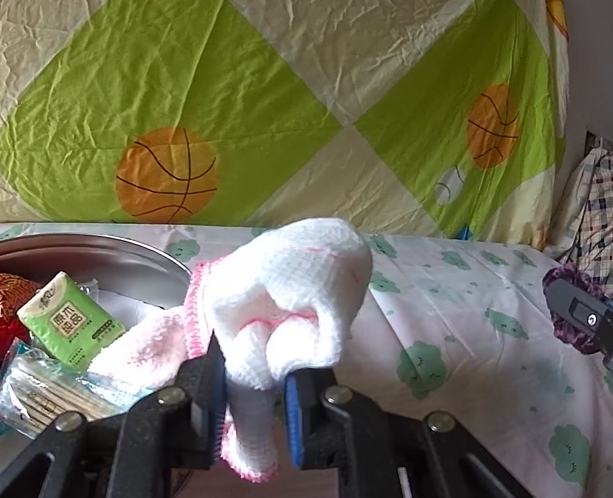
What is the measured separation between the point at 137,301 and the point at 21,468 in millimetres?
257

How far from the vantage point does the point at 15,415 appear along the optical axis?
10.6 centimetres

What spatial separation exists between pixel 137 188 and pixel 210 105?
153 mm

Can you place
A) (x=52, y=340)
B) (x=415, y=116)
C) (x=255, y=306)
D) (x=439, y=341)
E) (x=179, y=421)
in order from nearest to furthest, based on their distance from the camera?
(x=179, y=421) < (x=255, y=306) < (x=52, y=340) < (x=439, y=341) < (x=415, y=116)

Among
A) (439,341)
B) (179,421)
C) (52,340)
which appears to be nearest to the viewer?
(179,421)

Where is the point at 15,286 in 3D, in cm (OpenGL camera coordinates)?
(-23.1, -3.1, -19.3)

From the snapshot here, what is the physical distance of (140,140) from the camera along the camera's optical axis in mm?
385

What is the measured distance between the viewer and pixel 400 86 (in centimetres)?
44.0

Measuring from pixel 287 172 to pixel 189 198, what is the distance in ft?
0.469

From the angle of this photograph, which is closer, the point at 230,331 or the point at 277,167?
the point at 230,331

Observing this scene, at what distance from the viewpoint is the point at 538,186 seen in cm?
54.2

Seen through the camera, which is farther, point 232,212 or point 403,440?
point 232,212

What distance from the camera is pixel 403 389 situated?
0.232 meters

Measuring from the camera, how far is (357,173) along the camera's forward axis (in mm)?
503

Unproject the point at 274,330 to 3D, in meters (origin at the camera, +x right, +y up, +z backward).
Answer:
(-0.009, -0.023, -0.094)

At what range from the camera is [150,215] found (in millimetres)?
446

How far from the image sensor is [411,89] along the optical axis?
44.9 centimetres

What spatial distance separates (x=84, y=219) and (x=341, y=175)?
0.395 metres

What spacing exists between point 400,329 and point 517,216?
46.9 centimetres

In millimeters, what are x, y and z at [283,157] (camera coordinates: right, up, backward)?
(-31, 127, -453)

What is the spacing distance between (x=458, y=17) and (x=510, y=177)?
30.7cm

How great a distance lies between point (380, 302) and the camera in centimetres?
34.7

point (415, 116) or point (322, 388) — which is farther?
point (415, 116)
